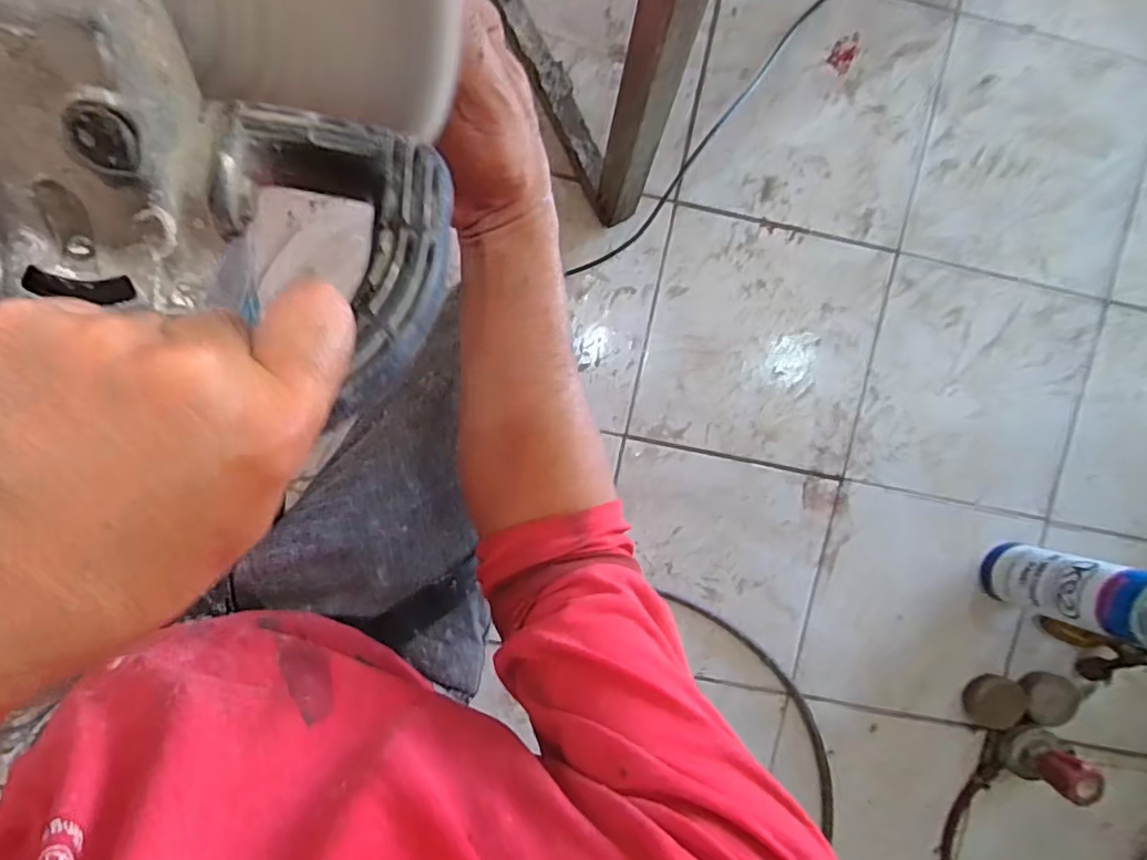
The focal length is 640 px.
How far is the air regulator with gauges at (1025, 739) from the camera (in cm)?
87.9
